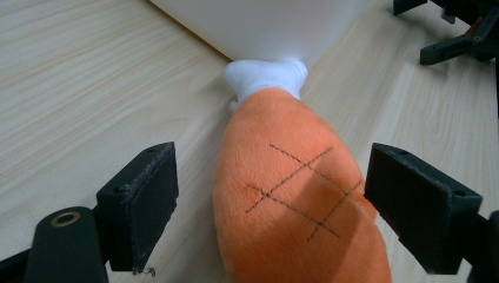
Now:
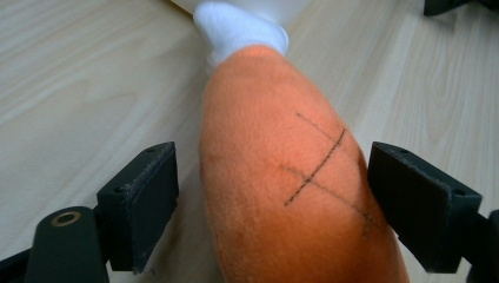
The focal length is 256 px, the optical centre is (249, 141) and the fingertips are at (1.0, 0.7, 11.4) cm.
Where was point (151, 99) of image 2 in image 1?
[195, 125]
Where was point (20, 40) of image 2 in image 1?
[104, 75]
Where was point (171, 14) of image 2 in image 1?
[213, 58]
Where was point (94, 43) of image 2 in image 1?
[155, 78]
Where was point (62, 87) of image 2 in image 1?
[132, 112]
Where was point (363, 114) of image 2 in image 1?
[367, 146]
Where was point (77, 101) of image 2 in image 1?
[142, 124]
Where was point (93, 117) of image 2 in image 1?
[154, 136]
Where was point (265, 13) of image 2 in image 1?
[284, 63]
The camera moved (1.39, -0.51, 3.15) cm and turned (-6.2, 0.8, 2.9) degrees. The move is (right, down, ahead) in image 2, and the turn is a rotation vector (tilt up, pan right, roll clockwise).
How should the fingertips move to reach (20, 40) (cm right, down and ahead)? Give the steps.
In image 1: (104, 75)
Lens distortion: small
Corrected for the turn = (104, 75) rotated by (6.2, -0.8, -2.9) degrees = (90, 52)
Shift in x = 90 − 20 = 70 px
Pixels from centre = 90 − 249 = -159 px
Depth = (focal length × move right − pixels from centre × move ahead) ÷ shift = (256 × 1.39 − (-159) × 3.15) ÷ 70 = (355.84 − (-500.85)) ÷ 70 = 856.69 ÷ 70 = 12.2 cm
Right of the camera = (x − centre x) × depth ÷ focal length = (20 − 249) × 12.2 ÷ 256 = -10.9 cm
Down from the camera = (y − centre y) × depth ÷ focal length = (40 − 141) × 12.2 ÷ 256 = -4.8 cm
From the fingertips = (right, down, depth) − fingertips = (-10.9, -4.8, 12.2) − (1.0, 0.7, 11.4) = (-11.9, -5.5, 0.8) cm
Between the fingers? no
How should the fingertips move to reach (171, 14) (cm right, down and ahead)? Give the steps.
In image 1: (213, 58)
Lens distortion: small
Corrected for the turn = (213, 58) rotated by (6.2, -0.8, -2.9) degrees = (203, 28)
Shift in x = 203 − 171 = 32 px
Pixels from centre = 203 − 249 = -46 px
Depth = (focal length × move right − pixels from centre × move ahead) ÷ shift = (256 × 1.39 − (-46) × 3.15) ÷ 32 = (355.84 − (-144.9)) ÷ 32 = 500.74 ÷ 32 = 15.6 cm
Right of the camera = (x − centre x) × depth ÷ focal length = (171 − 249) × 15.6 ÷ 256 = -4.8 cm
Down from the camera = (y − centre y) × depth ÷ focal length = (14 − 141) × 15.6 ÷ 256 = -7.7 cm
From the fingertips = (right, down, depth) − fingertips = (-4.8, -7.7, 15.6) − (1.0, 0.7, 11.4) = (-5.8, -8.4, 4.2) cm
Between the fingers? no
